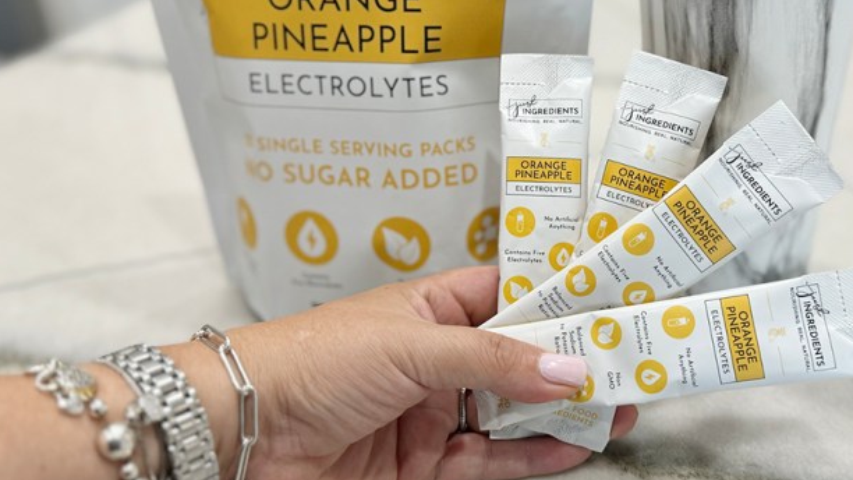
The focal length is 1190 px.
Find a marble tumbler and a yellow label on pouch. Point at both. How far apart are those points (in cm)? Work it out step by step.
Marble tumbler: at (760, 4), depth ≈ 40.6 cm
Yellow label on pouch: at (354, 17), depth ≈ 43.6 cm
Gap across the image ≈ 14.3 cm
Depth gap = 43.6 − 40.6 = 3.0 cm
Straight-line distance = √(gap across the image² + depth gap²) = √(14.3² + 3.0²) = 14.6 cm
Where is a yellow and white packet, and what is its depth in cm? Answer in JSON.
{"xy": [705, 346], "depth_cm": 38.5}
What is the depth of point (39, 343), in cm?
48.9
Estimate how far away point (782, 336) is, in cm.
38.1
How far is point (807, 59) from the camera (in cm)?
41.9
